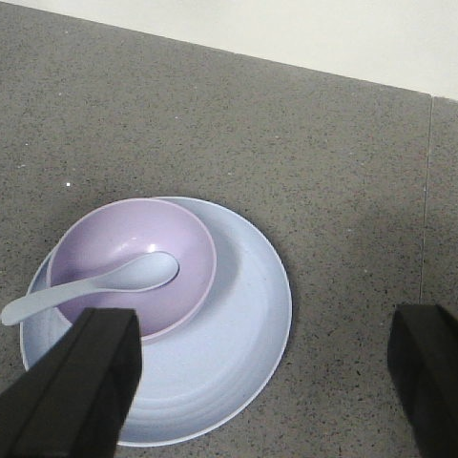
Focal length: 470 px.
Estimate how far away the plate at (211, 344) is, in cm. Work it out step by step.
Real span ≈ 19.7 cm
Edges: (195, 437), (234, 212)
Span in pixels = √((234 − 195)² + (437 − 212)²) = 228 px
Distance = focal length × real span / span in pixels = 470 × 19.7 / 228 = 40.6 cm
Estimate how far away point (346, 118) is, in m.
0.59
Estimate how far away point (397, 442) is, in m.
0.38
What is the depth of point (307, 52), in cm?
62.4
